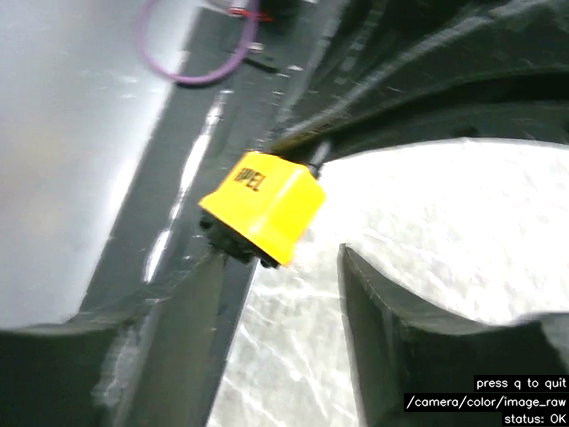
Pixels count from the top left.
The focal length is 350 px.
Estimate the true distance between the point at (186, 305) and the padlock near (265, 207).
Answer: 4.2 cm
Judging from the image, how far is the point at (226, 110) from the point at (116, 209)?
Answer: 16.1 cm
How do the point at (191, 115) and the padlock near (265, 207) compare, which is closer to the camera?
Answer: the padlock near (265, 207)
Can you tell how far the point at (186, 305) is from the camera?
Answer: 10.3 cm
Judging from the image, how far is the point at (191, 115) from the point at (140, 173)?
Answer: 8.6 cm
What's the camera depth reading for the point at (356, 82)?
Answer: 13.5 cm
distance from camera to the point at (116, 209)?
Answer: 36.0 cm
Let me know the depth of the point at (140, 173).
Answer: 37.1 cm
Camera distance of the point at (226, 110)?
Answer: 40.3 cm
